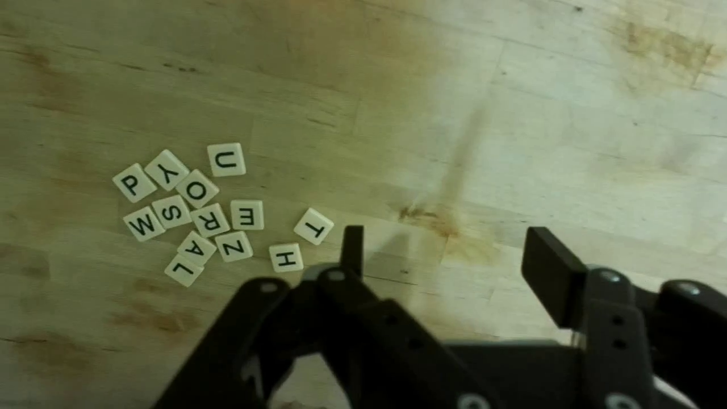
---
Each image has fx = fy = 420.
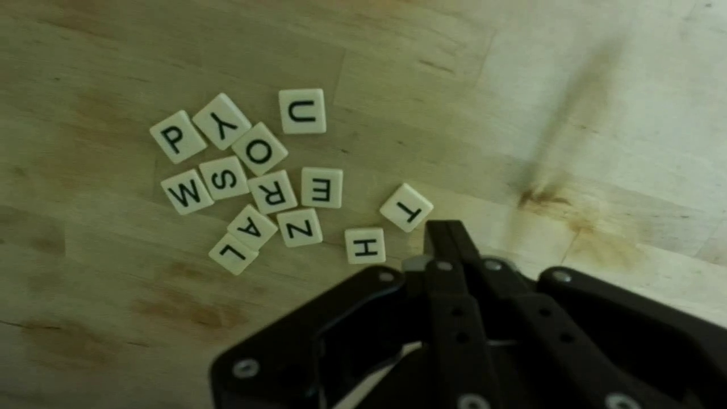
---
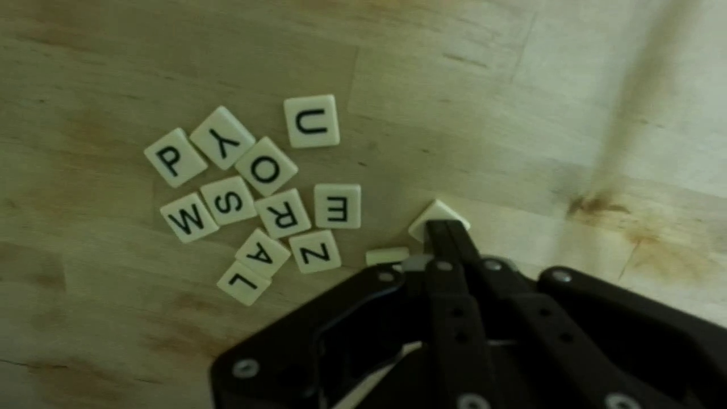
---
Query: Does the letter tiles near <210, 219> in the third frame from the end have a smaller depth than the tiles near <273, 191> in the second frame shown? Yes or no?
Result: no
